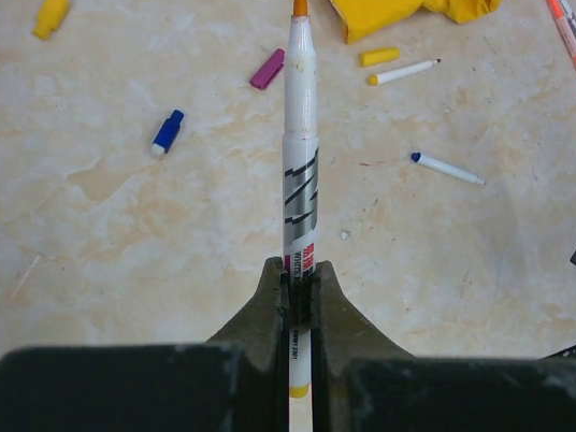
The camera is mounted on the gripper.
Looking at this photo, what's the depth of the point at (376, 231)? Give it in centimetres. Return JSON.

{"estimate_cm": 37.4}

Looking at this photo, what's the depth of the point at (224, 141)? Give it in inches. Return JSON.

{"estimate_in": 13.6}

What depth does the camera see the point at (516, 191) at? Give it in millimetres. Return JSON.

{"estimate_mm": 427}

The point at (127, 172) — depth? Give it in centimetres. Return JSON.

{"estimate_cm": 32.1}

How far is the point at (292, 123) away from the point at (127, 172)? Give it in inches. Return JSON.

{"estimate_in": 9.7}

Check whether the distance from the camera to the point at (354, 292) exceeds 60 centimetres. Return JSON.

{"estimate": false}

